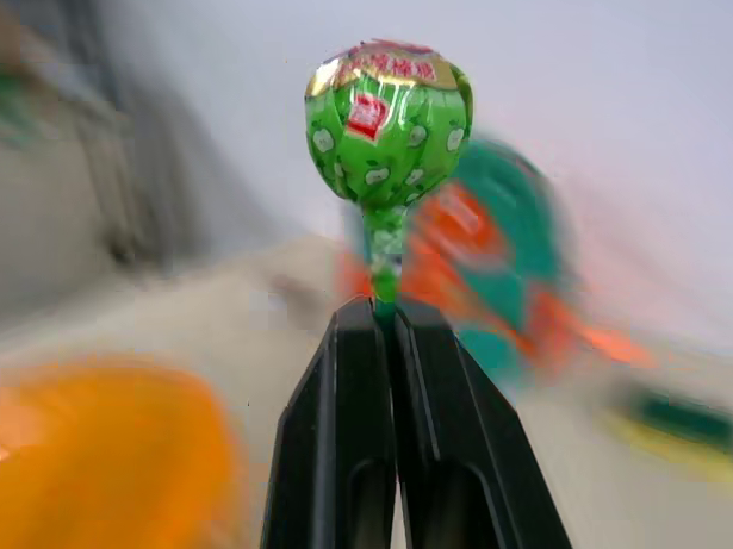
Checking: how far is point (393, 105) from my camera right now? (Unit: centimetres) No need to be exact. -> ~8 cm.
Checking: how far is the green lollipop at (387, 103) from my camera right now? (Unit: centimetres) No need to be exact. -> ~8 cm.
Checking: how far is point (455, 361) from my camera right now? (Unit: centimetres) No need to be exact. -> ~7 cm.
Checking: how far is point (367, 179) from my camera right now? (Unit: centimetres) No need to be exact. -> ~9 cm.
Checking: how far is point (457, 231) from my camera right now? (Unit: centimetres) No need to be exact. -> ~48 cm.
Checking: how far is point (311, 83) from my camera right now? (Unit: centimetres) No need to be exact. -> ~9 cm.
